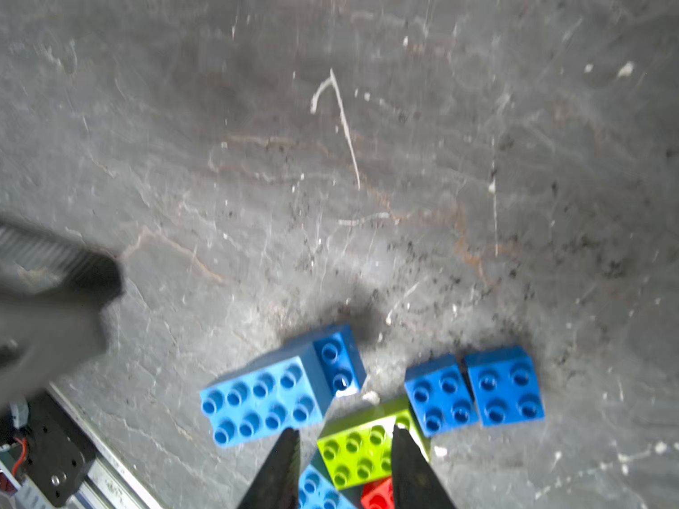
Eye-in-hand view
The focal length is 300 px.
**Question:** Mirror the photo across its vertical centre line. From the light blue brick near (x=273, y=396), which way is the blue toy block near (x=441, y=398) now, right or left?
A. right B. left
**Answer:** B

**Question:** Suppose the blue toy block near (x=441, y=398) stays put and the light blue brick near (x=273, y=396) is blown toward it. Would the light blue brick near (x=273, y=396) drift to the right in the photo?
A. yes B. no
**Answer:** A

